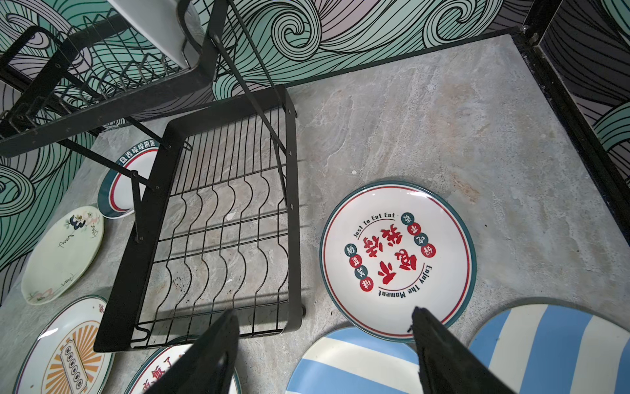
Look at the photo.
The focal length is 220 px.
<question>Looking at this photo, what's the depth of point x=191, y=209 in centimeters? Reply in plain English.</question>
<answer>Point x=191, y=209 lies at roughly 44.4 centimeters from the camera.</answer>
<question>Point x=373, y=341 is how far from the camera in centimeters? Reply in plain English.</question>
<answer>Point x=373, y=341 lies at roughly 28.0 centimeters from the camera.</answer>
<question>Checking: how far is point x=547, y=249 from my camera right now in centimeters? Reply in plain English.</question>
<answer>From the viewpoint of this photo, point x=547, y=249 is 28.2 centimeters away.</answer>
<question>Depth estimate for point x=143, y=360, please. Report lengths in centimeters. Reply in plain English.</question>
<answer>Point x=143, y=360 appears at a camera distance of 34.2 centimeters.</answer>
<question>What is the distance between the camera and point x=191, y=219 in centimeters? Reply in plain English.</question>
<answer>The depth at point x=191, y=219 is 43.3 centimeters.</answer>
<question>How far does point x=514, y=283 lie from the point of view of this shot in centimeters? Reply in plain English.</question>
<answer>In this image, the depth of point x=514, y=283 is roughly 27.6 centimeters.</answer>
<question>How far is point x=345, y=326 from where the picture was taken in centimeters? Reply in plain English.</question>
<answer>The estimated depth of point x=345, y=326 from the camera is 29.8 centimeters.</answer>
